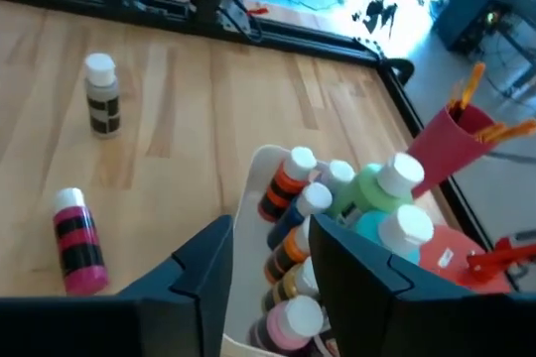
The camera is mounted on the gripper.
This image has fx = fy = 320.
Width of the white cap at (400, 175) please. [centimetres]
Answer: My estimate is 3.4 cm.
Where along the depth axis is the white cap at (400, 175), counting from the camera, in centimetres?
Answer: About 23.6 cm.
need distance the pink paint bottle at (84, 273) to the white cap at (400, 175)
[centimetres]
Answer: ~26.1 cm
